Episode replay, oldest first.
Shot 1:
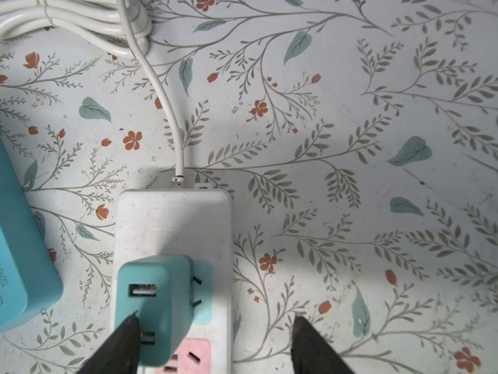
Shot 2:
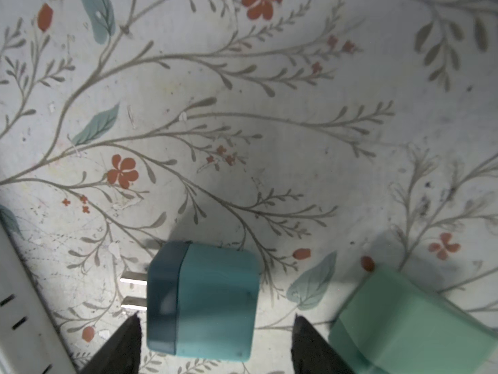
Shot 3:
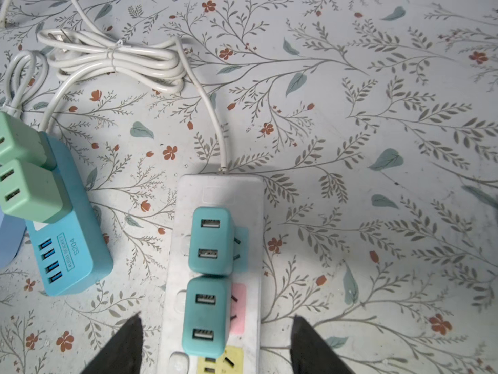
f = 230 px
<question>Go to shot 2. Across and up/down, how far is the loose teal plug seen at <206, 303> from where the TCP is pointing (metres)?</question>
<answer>left by 0.003 m, then up by 0.010 m</answer>
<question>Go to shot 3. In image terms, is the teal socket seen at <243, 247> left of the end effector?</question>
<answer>no</answer>
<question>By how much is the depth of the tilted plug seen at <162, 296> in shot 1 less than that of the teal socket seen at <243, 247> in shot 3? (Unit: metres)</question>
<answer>0.090 m</answer>
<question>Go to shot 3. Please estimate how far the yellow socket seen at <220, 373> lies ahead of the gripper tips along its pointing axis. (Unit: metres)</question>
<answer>about 0.034 m</answer>
